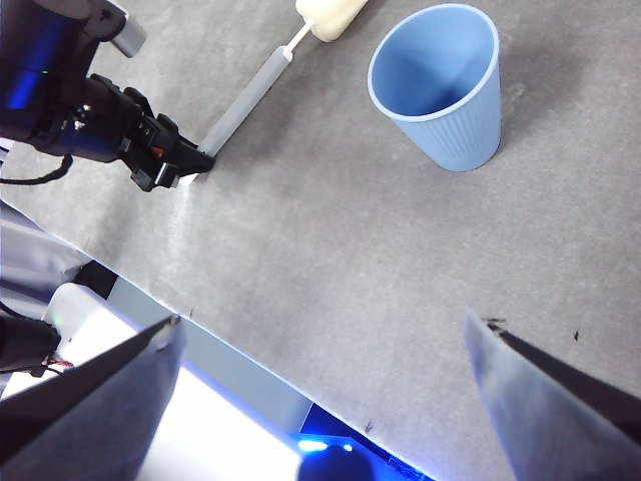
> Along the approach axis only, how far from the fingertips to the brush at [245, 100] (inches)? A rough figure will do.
Approximately 16 inches.
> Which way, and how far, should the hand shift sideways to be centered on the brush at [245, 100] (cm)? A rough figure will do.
Left by 9 centimetres.
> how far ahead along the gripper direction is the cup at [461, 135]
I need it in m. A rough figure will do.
Approximately 0.18 metres.
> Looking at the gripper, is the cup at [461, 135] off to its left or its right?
Right.
